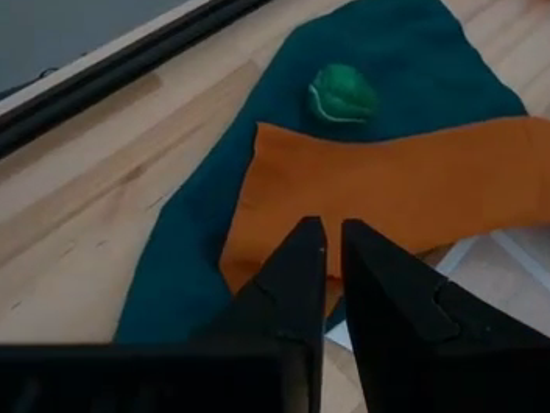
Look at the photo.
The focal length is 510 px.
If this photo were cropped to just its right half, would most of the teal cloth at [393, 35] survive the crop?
Yes.
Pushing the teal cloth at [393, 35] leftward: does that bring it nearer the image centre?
Yes.
